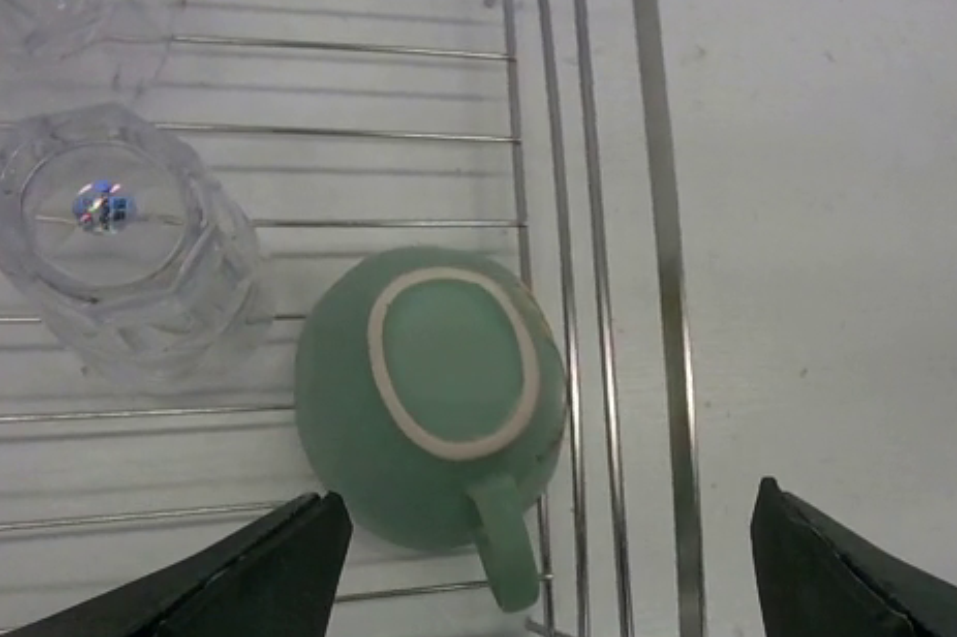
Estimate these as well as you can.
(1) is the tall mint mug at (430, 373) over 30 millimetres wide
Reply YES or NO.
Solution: YES
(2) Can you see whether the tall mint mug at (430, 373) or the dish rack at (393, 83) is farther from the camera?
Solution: The dish rack is the farther one.
